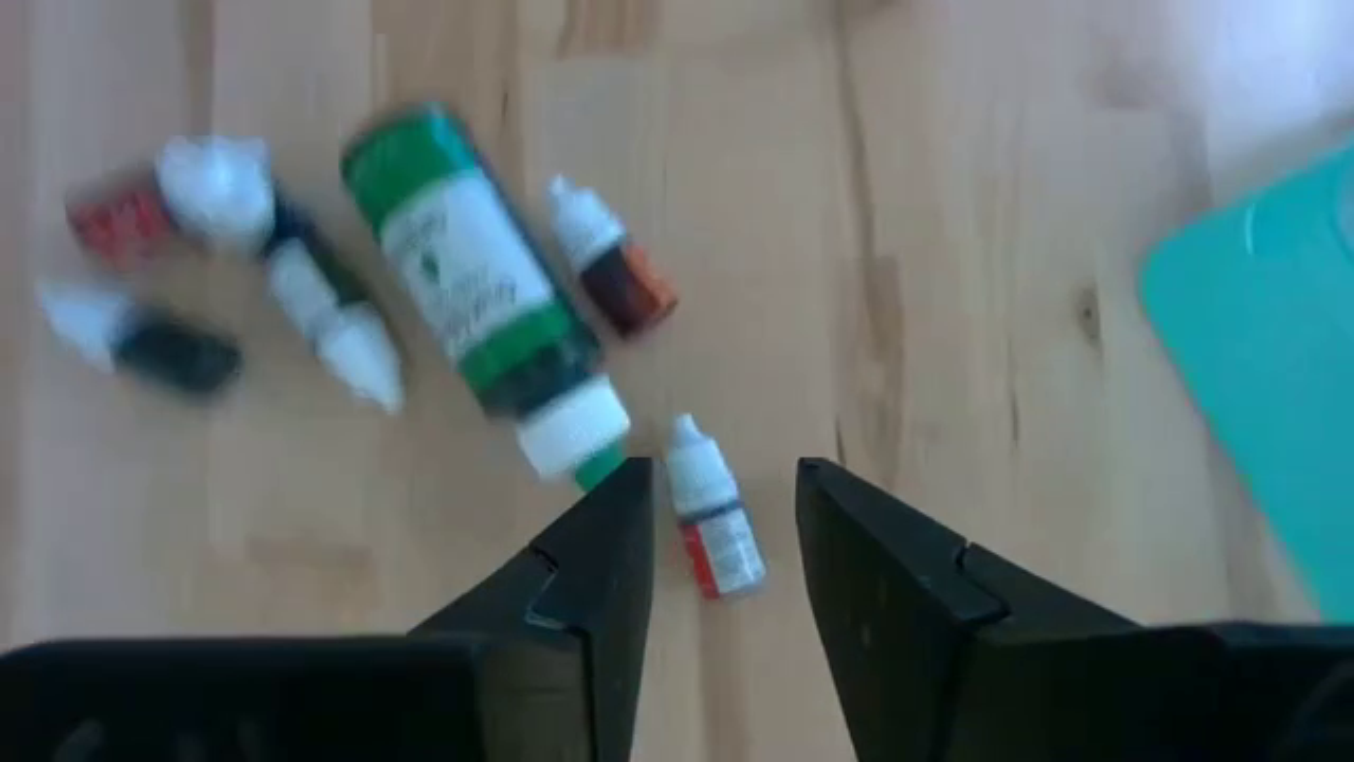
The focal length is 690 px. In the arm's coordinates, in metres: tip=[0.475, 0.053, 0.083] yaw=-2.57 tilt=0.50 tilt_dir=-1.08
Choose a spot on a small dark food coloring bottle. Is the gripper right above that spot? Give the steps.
Small dark food coloring bottle: at (130, 337)
Where the gripper would land: (704, 491)
Offset right in the image ≈ -0.143 m
Offset up in the image ≈ 0.038 m
Image right, in the arm's axes = (cos(yaw), sin(yaw)) = (cos(-2.57), sin(-2.57)) = (-0.841, -0.541)
Image up, in the arm's axes = (-sin(yaw), cos(yaw)) = (0.541, -0.841)
Move = offset right · image right + offset up · image up = -0.143 · (-0.841, -0.541) + 0.038 · (0.541, -0.841) = (0.141, 0.045) m
Target = tip + move = (0.475, 0.053) + (0.141, 0.045) = (0.616, 0.098) m
Length of the move = √(0.141² + 0.045²) = 0.148 m
Lined up (within 0.02 m)? 0.148 ≥ 0.02, so no
